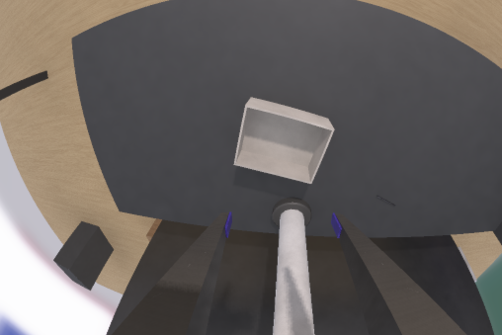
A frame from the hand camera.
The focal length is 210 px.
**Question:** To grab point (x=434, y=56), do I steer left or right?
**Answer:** Right

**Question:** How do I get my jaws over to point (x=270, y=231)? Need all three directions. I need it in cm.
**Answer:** Left by 0.5 centimetres, then down by 25.1 centimetres, then forward by 32.4 centimetres

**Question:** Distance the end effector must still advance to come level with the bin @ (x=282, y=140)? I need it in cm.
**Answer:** Approximately 26.7 centimetres

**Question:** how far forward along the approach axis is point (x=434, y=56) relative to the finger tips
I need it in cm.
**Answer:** Approximately 20.8 centimetres

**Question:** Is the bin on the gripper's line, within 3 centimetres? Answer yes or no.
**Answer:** Yes

